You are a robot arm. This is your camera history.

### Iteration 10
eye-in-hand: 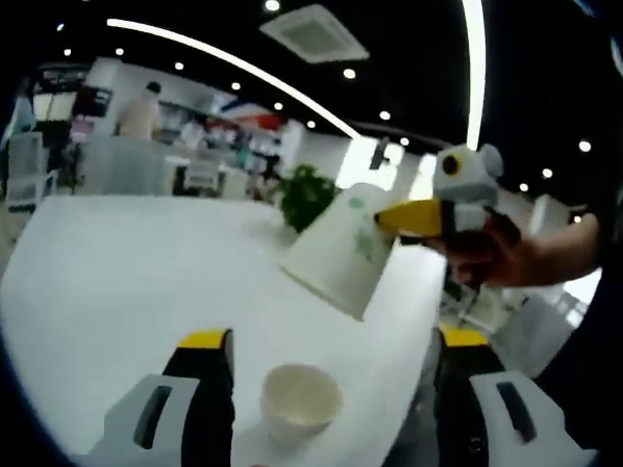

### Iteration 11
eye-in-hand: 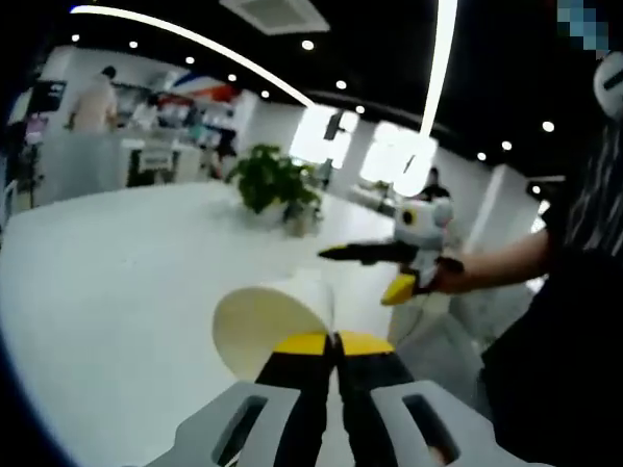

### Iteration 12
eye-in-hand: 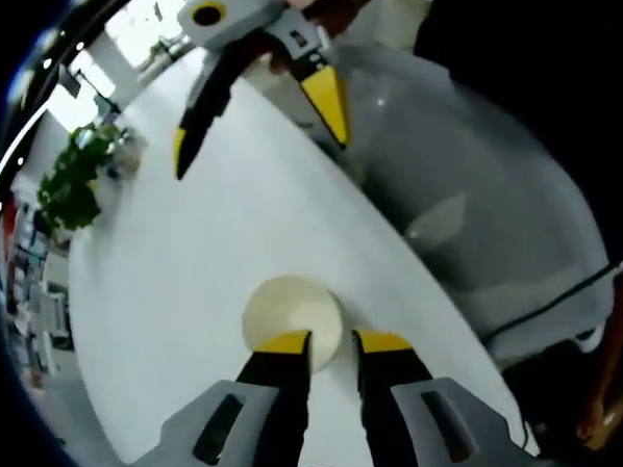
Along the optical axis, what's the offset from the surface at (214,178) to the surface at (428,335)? approx. -6.5 inches
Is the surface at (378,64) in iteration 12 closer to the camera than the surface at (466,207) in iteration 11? yes
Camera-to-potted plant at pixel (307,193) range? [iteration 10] approx. 30.1 inches
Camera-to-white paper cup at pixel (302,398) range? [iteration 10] approx. 6.3 inches
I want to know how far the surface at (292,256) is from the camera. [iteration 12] approx. 11.0 inches
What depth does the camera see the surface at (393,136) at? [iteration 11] approx. 188.7 inches
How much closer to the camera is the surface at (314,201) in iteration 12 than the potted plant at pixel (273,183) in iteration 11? 18.2 inches
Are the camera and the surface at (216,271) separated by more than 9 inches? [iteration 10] yes
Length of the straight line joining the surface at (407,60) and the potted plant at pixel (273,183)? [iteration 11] approx. 121.4 inches
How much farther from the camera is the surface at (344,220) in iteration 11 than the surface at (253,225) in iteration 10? 16.9 inches
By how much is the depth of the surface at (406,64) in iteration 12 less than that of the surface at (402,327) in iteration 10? 12.4 inches
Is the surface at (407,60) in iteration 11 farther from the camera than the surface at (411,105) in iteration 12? yes
